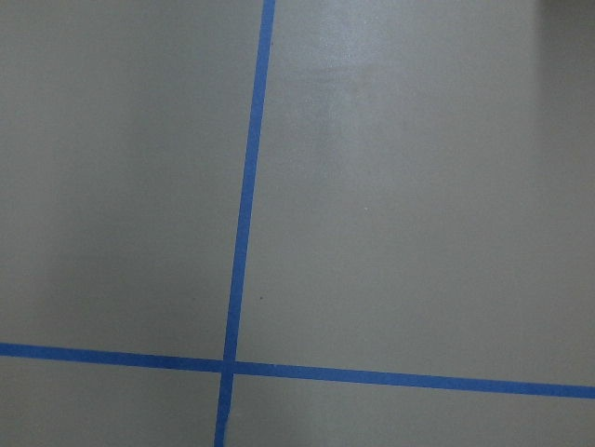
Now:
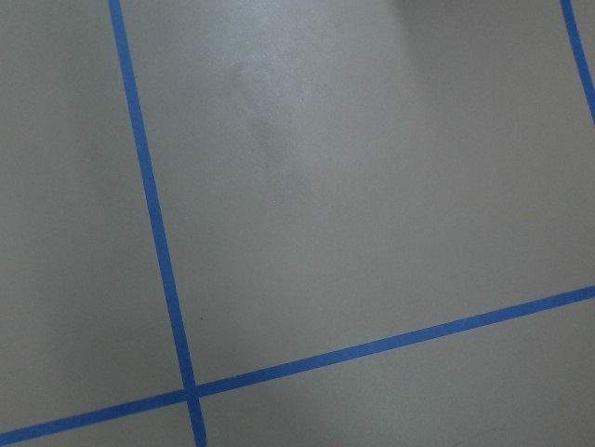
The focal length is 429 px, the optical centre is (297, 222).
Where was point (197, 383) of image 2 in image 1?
[237, 359]
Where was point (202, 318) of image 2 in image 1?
[261, 298]
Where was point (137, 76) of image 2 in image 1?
[272, 44]
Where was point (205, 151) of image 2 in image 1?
[315, 138]
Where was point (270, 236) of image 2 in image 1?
[351, 240]
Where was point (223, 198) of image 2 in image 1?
[318, 189]
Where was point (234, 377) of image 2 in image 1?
[274, 365]
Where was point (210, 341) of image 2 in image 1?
[262, 322]
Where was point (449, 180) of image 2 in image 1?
[538, 243]
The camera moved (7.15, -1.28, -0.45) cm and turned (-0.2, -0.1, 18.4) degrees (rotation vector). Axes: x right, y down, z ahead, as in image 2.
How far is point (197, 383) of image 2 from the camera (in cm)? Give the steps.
In image 1: (237, 359)
Lens distortion: small
With the camera's turn undone = (237, 359) rotated by (0.2, 0.1, -18.4) degrees = (284, 369)
Disparity in x = 284 - 197 = 87 px
Pixels from centre = 284 - 297 = -13 px
Depth = (focal length × move right - pixels from centre × move ahead) / disparity = (429 × 7.15 - (-13) × (-0.45)) / 87 = (3067.35 - 5.85) / 87 = 3061.5 / 87 = 35.2 cm
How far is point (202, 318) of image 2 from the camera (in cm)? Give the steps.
In image 1: (261, 298)
Lens distortion: small
With the camera's turn undone = (261, 298) rotated by (0.2, 0.1, -18.4) degrees = (287, 304)
Disparity in x = 287 - 202 = 85 px
Pixels from centre = 287 - 297 = -10 px
Depth = (focal length × move right - pixels from centre × move ahead) / disparity = (429 × 7.15 - (-10) × (-0.45)) / 85 = (3067.35 - 4.5) / 85 = 3062.85 / 85 = 36.0 cm
